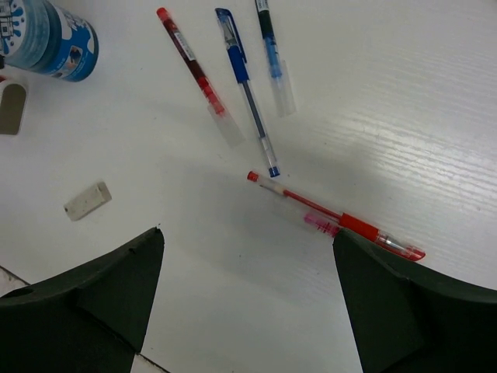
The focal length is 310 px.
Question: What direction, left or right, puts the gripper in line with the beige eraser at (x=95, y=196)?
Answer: Left

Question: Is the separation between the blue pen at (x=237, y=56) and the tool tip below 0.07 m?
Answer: No

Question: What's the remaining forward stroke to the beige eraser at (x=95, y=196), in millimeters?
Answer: 118 mm

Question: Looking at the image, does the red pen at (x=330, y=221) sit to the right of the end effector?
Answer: Yes

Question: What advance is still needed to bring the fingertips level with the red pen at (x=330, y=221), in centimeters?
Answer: 5.9 cm

